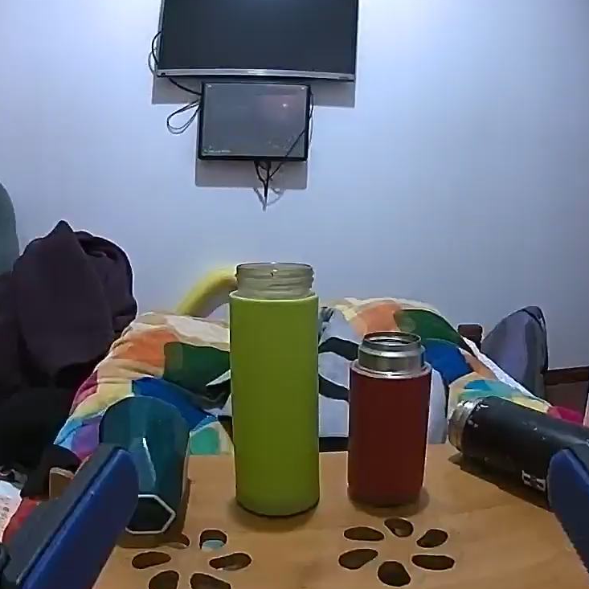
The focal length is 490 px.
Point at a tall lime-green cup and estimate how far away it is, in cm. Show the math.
Location: (274, 301)
Opposite edges: (231, 390), (316, 389)
Size in the image = √((316 − 231)² + (390 − 389)²) = 85 px
Actual size ≈ 6.0 cm
Distance = focal length × actual size / size in the image = 490 × 6.0 / 85 = 34.6 cm
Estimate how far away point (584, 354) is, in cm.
232.1
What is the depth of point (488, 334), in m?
2.095
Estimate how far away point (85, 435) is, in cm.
60.3
